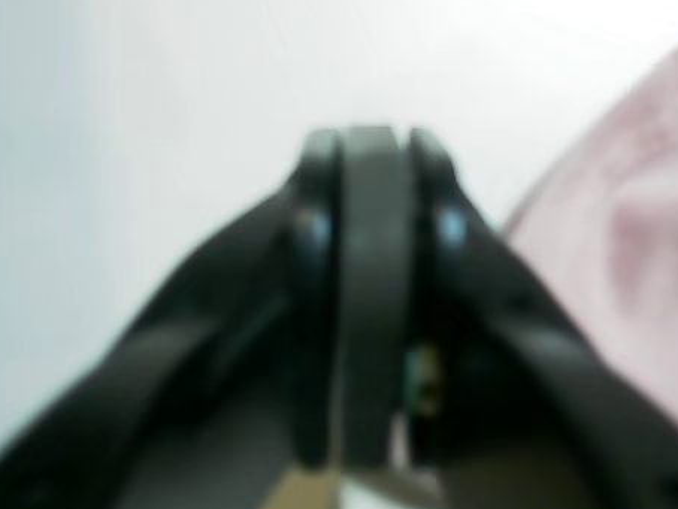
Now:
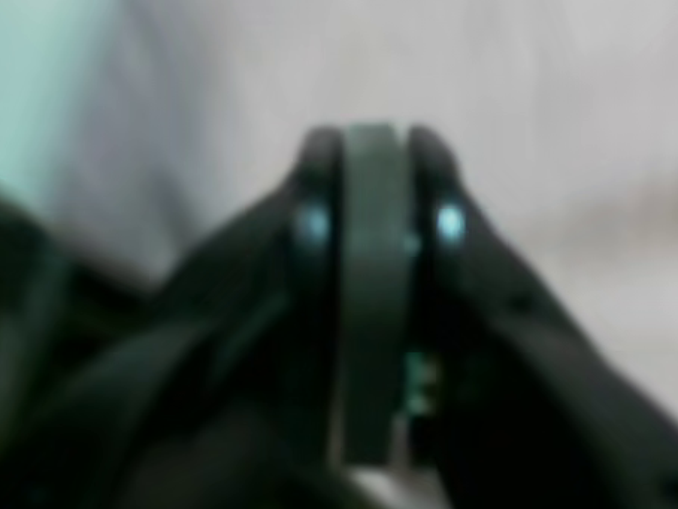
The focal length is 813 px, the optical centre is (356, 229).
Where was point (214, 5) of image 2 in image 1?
[110, 218]
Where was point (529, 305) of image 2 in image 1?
on the gripper
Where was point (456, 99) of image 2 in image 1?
hidden
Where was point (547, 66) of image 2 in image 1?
hidden
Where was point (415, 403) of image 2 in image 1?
on the gripper
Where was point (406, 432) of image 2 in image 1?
on the gripper
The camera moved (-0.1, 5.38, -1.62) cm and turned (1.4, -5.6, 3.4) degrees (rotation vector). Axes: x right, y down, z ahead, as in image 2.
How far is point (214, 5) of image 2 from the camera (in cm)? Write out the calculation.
In image 1: (110, 218)
Lens distortion: small
Corrected for the turn = (110, 218) rotated by (-1.4, 5.6, -3.4) degrees = (195, 250)
Disparity in y = 250 - 5 = 245 px
Pixels from centre = 250 - 229 = 21 px
Depth = (focal length * move down - pixels from centre * move ahead) / disparity = (813 * 5.38 - 21 * (-1.62)) / 245 = (4373.94 - (-34.02)) / 245 = 4407.96 / 245 = 18.0 cm
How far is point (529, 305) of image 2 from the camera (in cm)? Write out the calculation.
In image 1: it moves with the camera, so can't triangulate
Estimated depth ≈ 8.6 cm
